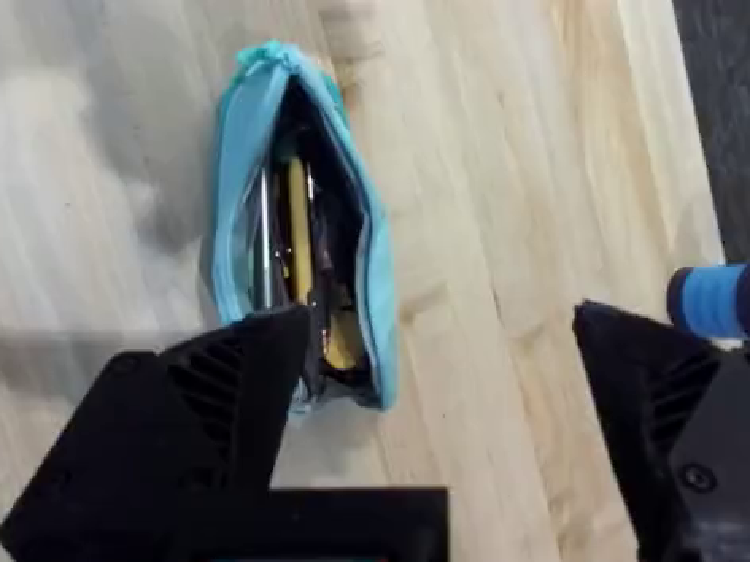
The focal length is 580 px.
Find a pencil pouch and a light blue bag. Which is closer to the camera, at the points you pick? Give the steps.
Pencil pouch: at (299, 251), depth: about 36.3 cm
Light blue bag: at (278, 72), depth: about 31.2 cm
Compare the depths: 31.2 < 36.3
Closer to the camera: light blue bag
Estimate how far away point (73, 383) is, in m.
0.336
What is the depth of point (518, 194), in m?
0.506
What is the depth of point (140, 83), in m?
0.359
